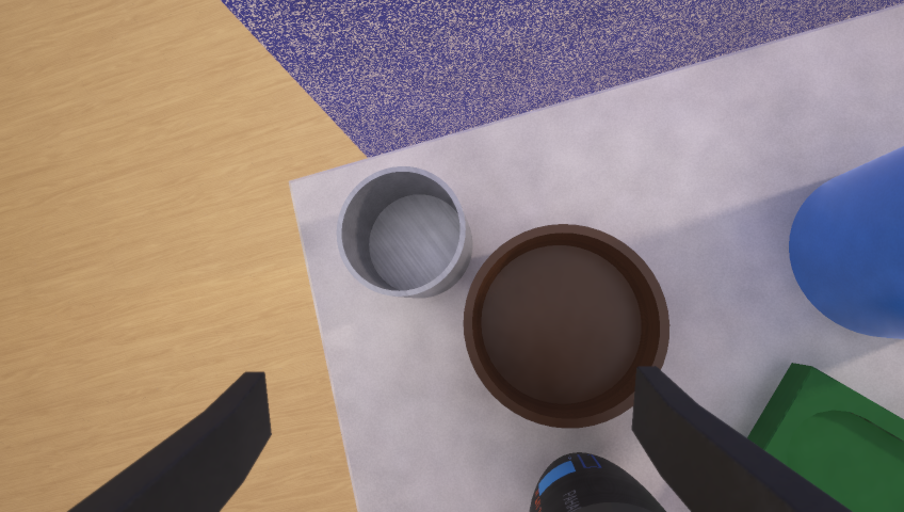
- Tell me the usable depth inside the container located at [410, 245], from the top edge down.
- Roughly 1.5 inches.
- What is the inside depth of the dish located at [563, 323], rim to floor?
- Roughly 0.8 inches.
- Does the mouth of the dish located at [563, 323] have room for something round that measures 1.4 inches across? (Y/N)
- Y.
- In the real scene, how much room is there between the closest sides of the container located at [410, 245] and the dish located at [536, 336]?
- Roughly 0.3 inches.
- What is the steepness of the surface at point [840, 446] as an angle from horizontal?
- Roughly 0°.
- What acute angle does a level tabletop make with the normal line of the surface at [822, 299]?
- Roughly 1°.
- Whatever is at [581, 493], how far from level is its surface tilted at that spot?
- Roughly 90°.
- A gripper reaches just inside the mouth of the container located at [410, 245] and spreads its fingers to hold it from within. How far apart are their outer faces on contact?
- Roughly 1.9 inches.
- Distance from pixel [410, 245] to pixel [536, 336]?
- Roughly 2.8 inches.
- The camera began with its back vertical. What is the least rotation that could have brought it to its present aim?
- Roughly 80°.
